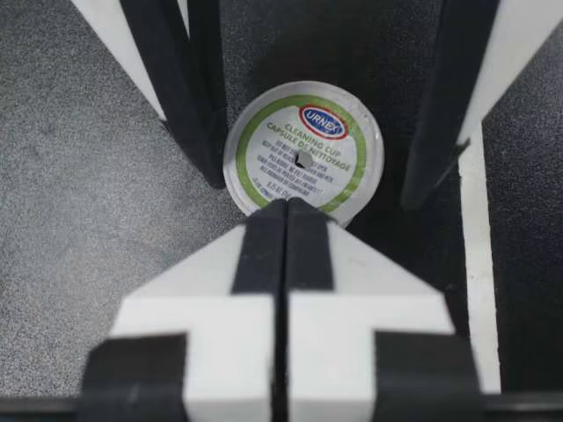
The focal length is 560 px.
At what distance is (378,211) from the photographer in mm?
203

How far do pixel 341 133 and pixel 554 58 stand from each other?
0.10 m

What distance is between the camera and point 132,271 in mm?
210

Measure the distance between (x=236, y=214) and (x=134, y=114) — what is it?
2.40 inches

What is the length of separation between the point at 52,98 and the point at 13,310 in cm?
8.8

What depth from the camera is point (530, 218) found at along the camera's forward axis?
19.5 centimetres

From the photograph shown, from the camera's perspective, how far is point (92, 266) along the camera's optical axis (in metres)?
0.21

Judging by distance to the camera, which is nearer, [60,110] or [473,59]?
[473,59]

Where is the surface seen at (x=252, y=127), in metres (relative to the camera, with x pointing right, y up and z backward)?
(-0.008, 0.027, -0.168)

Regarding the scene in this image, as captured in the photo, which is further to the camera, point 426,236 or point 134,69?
point 426,236

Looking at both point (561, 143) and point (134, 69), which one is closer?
point (134, 69)

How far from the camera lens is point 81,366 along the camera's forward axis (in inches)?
8.07

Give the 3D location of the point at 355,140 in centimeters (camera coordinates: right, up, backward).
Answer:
(2.2, 2.3, -16.3)

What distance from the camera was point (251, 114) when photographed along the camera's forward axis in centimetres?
16.9

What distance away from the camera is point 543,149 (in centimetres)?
20.0

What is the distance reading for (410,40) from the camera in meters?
0.22

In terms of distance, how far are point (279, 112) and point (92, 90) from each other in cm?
10.2

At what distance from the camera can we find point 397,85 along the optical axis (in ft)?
0.70

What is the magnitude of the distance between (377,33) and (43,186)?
0.478 feet

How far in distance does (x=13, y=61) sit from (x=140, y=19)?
156 mm

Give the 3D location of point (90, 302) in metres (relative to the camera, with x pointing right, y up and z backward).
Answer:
(-0.071, -0.031, -0.210)
